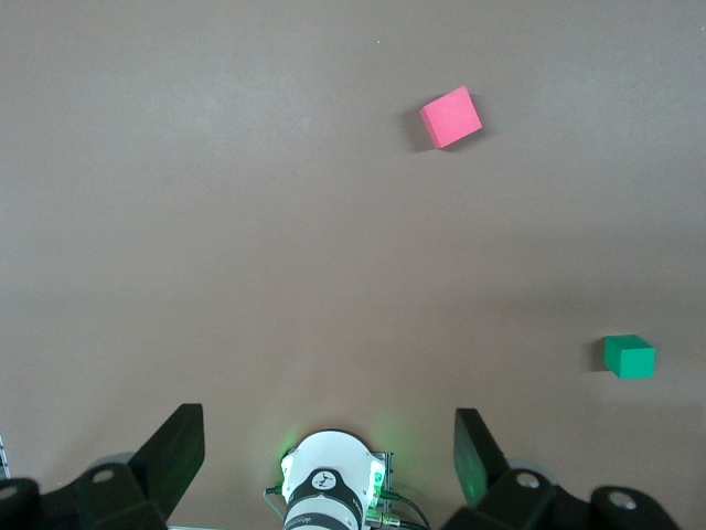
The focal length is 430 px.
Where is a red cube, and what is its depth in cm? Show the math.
Location: (449, 116)
Edges: (427, 130), (475, 106)
Apparent size = √((475 - 427)² + (130 - 106)²) = 54 px
Real size ≈ 6.9 cm
Distance = focal length · real size / apparent size = 430 · 6.9 / 54 = 54.9 cm
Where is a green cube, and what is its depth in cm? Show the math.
Location: (630, 354)
Edges: (628, 335), (628, 379)
Apparent size = 379 - 335 = 44 px
Real size ≈ 7.0 cm
Distance = focal length · real size / apparent size = 430 · 7.0 / 44 = 68.4 cm
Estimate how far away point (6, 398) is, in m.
0.79
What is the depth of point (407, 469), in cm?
77.4
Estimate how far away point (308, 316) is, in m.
0.71
